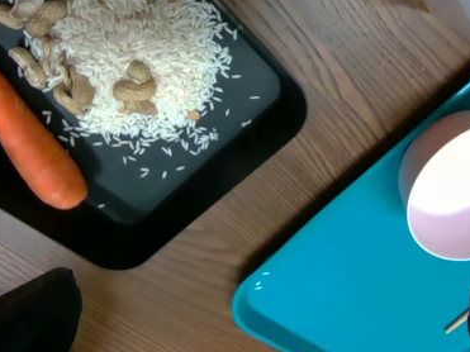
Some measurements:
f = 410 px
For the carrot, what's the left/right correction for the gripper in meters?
left 0.162 m
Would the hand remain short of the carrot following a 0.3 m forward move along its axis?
no
